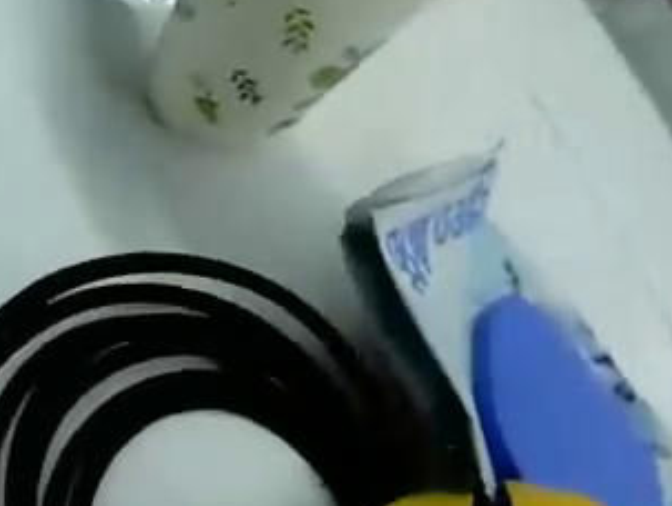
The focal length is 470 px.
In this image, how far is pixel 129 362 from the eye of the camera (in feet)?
0.322

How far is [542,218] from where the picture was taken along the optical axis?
0.782ft

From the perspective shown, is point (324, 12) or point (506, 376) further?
point (506, 376)

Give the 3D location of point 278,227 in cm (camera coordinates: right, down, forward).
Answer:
(-1.8, -0.8, 14.2)

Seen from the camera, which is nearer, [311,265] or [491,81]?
[311,265]

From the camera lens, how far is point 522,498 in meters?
0.090

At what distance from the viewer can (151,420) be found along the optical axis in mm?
98

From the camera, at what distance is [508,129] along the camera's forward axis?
259 mm

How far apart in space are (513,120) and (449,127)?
7.6 cm

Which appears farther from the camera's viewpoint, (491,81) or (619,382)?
(491,81)

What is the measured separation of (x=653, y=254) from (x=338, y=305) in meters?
0.334

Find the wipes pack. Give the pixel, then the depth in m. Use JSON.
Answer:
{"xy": [531, 382], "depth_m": 0.135}

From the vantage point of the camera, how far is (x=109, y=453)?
3.51 inches

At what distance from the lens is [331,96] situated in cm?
18.0

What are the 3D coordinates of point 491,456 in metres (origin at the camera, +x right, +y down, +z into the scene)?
(0.041, 0.057, 0.117)

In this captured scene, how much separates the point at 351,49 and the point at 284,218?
0.057 metres

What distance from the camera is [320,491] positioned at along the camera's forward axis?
0.111 m

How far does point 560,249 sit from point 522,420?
141 mm
